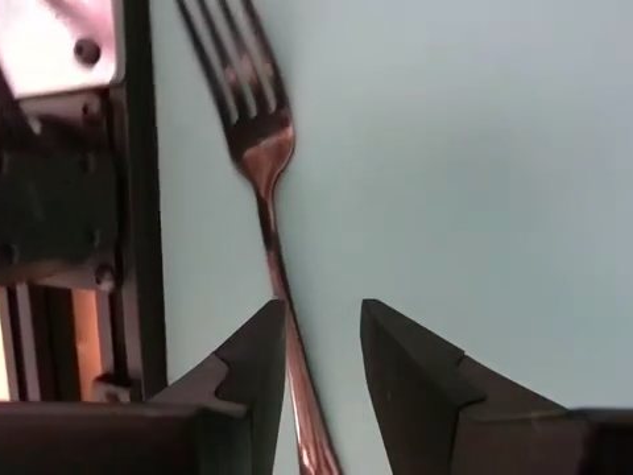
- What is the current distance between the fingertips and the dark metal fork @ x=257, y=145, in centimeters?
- 6.5 centimeters
